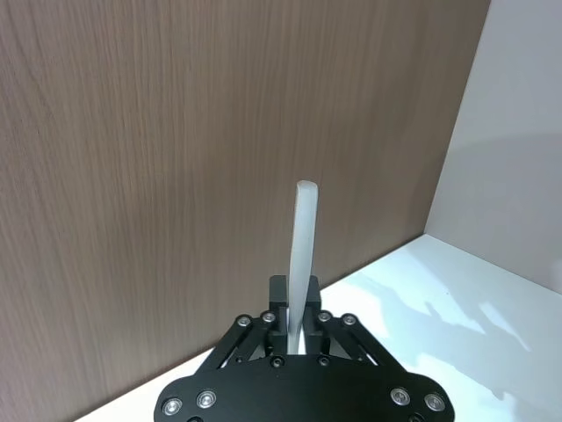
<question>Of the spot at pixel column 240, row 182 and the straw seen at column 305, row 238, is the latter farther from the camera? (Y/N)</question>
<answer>N</answer>
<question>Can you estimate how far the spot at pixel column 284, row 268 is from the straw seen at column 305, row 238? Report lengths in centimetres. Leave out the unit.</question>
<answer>33.1</answer>
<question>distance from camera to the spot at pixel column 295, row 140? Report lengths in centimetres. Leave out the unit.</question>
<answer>39.2</answer>
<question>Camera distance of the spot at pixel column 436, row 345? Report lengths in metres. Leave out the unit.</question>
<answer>0.473</answer>
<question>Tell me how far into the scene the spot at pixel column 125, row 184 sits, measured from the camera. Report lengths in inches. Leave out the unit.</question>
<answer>11.1</answer>
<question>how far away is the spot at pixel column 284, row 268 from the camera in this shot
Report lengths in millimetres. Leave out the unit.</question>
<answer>478</answer>
